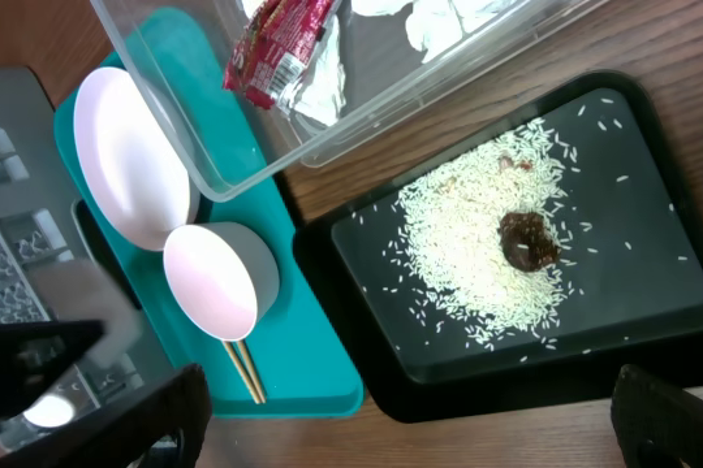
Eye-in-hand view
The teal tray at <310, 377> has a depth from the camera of 0.45 metres.
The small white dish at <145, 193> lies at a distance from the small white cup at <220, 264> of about 0.14 metres.
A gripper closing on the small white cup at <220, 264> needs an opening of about 0.12 metres.
